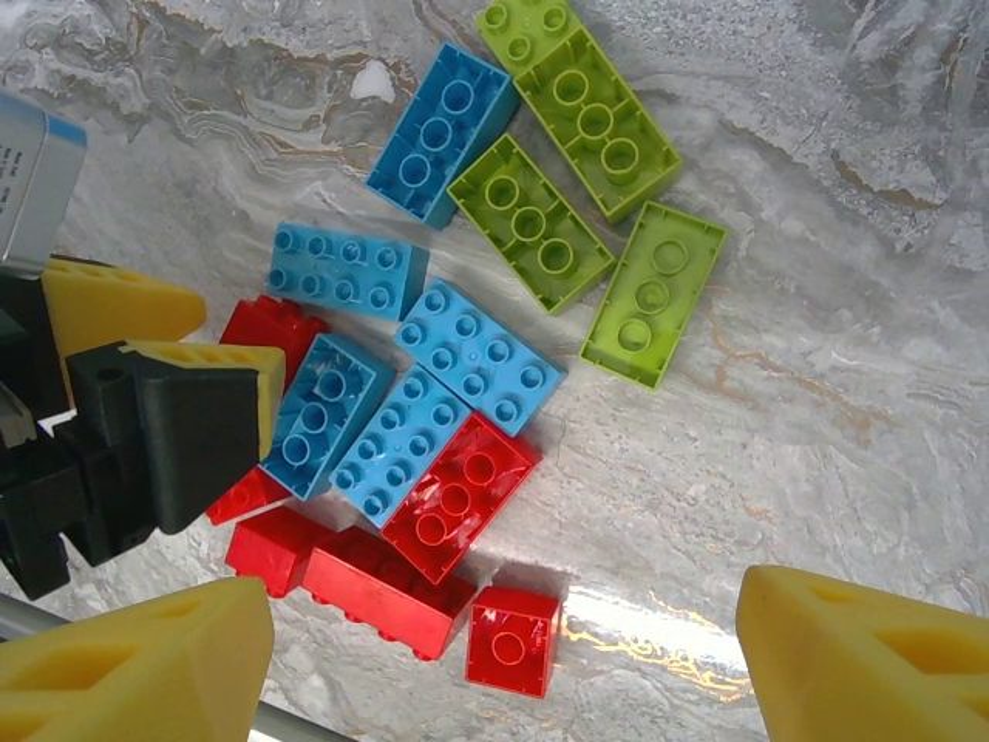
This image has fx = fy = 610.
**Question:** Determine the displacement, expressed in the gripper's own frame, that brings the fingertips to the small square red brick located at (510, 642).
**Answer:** right 0.5 cm, down 11.9 cm, forward 9.4 cm

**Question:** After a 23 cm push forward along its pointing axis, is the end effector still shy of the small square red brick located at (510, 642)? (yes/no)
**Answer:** no

